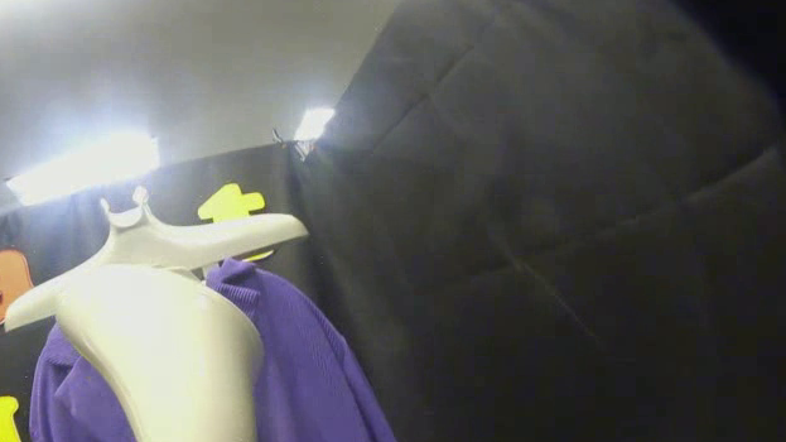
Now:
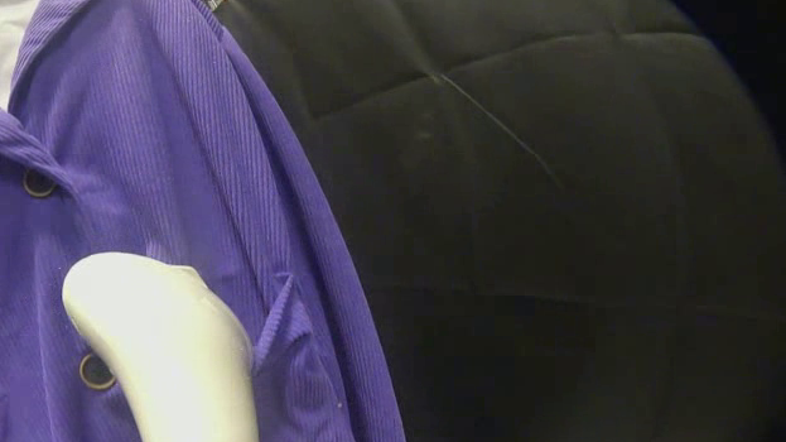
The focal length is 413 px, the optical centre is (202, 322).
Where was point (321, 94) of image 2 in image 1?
[421, 272]
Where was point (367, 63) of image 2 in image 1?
[457, 246]
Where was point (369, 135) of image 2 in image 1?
[466, 317]
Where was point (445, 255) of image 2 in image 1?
[530, 425]
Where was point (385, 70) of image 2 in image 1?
[473, 254]
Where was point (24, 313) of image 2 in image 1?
out of view
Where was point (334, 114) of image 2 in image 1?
[435, 293]
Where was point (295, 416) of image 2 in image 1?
out of view
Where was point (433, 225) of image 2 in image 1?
[520, 400]
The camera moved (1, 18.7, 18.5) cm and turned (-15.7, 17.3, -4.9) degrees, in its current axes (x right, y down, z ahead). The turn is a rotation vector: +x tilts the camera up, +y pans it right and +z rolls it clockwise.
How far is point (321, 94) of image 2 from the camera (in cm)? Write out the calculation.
Same point in image 1: (421, 272)
Lens distortion: too large to triangulate
Depth by eye: about 67.1 cm
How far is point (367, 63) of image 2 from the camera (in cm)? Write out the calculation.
Same point in image 1: (457, 246)
Lens distortion: too large to triangulate
Depth by eye: about 54.1 cm
